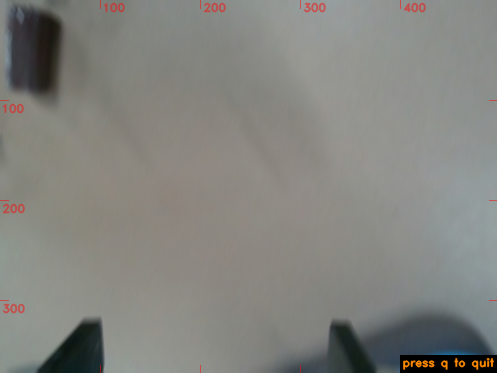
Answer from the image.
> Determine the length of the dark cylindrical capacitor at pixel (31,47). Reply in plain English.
I'd put the dark cylindrical capacitor at pixel (31,47) at 6 cm.
